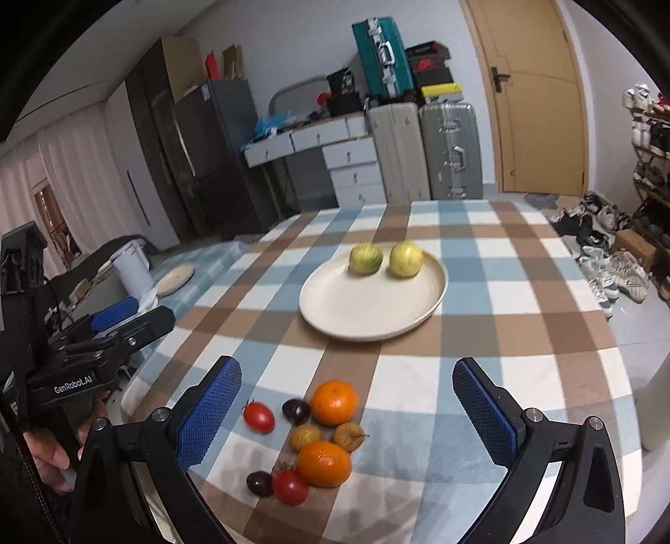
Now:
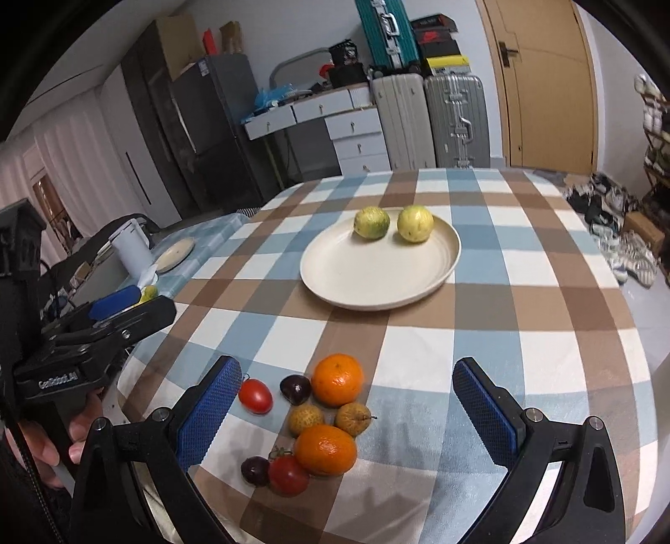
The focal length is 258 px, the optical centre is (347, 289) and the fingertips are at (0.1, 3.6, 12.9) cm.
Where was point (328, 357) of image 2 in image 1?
[325, 383]
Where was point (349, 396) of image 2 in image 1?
[344, 417]
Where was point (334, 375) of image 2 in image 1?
[331, 398]
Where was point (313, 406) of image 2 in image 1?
[312, 426]
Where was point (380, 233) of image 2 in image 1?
[374, 268]
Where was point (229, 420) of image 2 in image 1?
[234, 437]
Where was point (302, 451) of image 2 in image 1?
[303, 464]
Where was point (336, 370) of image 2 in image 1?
[333, 394]
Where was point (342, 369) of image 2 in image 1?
[339, 393]
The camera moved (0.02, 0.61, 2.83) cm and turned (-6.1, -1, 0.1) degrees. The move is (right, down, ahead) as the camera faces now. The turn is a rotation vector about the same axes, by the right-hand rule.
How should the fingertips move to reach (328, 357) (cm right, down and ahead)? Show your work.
Match in image 1: (325, 383)
Lens distortion: small
With the camera's turn undone = (325, 383) rotated by (6.1, 1, -0.1) degrees = (330, 353)
Shift in y = 353 - 357 = -4 px, too small to triangulate
Depth by eye ~ 21.2 cm
Right of the camera ~ -1.6 cm
Down from the camera ~ 5.8 cm
From the fingertips = (right, down, depth) - fingertips = (-1.6, 5.8, 21.2) - (0.1, 3.6, 12.9) = (-1.7, 2.2, 8.3) cm
Would the fingertips close on that exact spot? no
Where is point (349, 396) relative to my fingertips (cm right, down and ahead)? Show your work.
Match in image 1: (344, 417)
Lens distortion: too large to triangulate
Depth by eye ~ 19.4 cm
Right of the camera ~ 0.2 cm
Down from the camera ~ 8.6 cm
From the fingertips = (right, down, depth) - fingertips = (0.2, 8.6, 19.4) - (0.1, 3.6, 12.9) = (0.1, 5.0, 6.5) cm
Would the fingertips close on that exact spot? no
